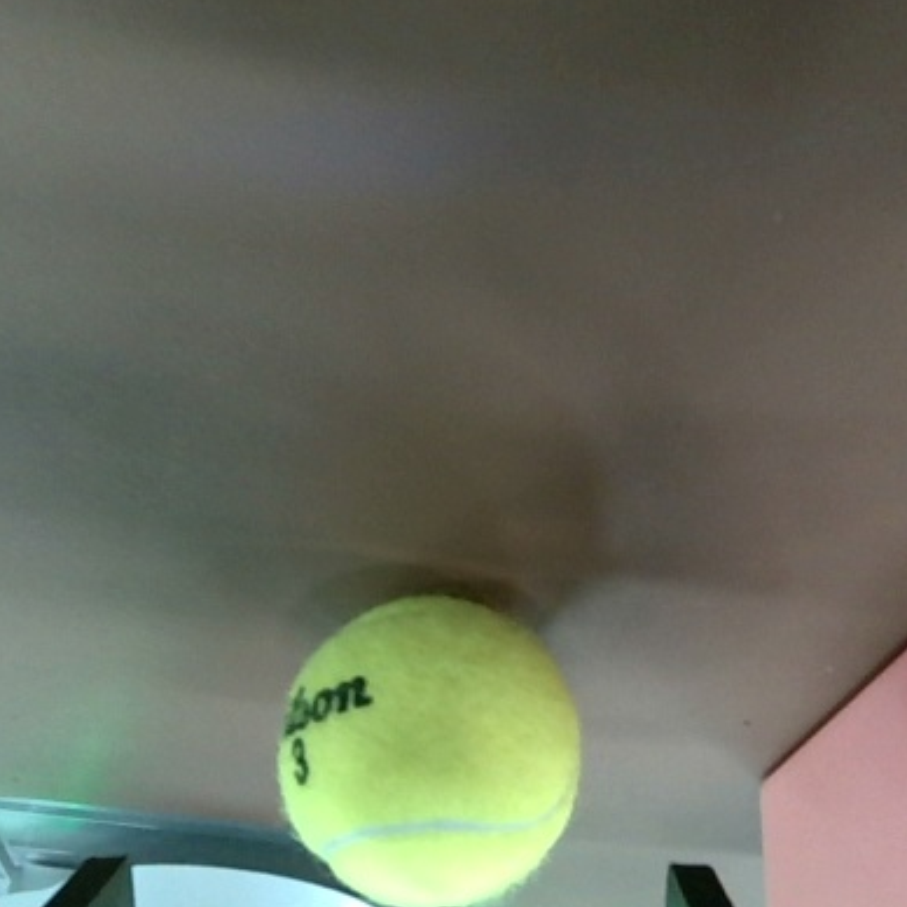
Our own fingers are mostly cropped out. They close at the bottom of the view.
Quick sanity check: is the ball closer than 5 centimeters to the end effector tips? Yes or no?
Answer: Yes
